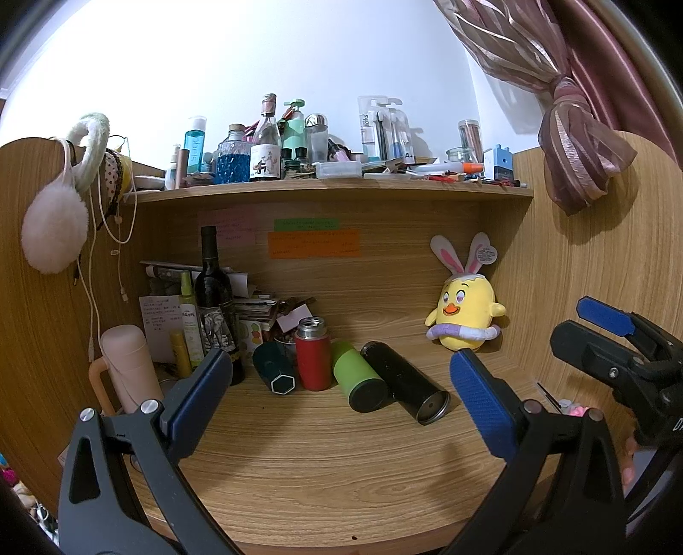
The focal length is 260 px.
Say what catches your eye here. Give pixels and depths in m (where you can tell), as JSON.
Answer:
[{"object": "cluttered shelf", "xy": [333, 192]}, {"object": "yellow chick plush", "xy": [465, 312], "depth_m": 0.512}, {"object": "wooden desk", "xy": [325, 461], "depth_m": 0.277}, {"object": "green cup", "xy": [357, 376], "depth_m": 0.387}, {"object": "wine bottle", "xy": [216, 299], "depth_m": 0.411}, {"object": "pink jug", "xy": [128, 367], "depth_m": 0.266}]

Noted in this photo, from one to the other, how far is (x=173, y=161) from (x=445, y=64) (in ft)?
2.51

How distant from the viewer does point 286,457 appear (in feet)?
0.93

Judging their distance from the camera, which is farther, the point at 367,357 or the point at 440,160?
the point at 440,160

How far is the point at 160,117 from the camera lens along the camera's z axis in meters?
0.49

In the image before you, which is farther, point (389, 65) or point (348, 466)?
point (389, 65)

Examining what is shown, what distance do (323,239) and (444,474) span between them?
1.705 ft

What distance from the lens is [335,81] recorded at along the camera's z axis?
53.5cm

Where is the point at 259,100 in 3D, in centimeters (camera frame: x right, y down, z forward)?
(-20.6, -44.0, 52.7)

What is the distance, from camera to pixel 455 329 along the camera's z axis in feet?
1.64

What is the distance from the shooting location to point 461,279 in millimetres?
551

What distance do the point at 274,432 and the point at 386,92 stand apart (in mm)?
776

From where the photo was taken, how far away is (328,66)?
0.52 metres

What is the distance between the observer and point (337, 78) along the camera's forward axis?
53.3cm

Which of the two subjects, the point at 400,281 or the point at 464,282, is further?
the point at 400,281

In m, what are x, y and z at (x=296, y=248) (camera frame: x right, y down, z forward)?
(-0.103, -0.063, 0.598)

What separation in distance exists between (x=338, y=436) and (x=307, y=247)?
0.41 meters

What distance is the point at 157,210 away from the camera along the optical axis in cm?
47.3
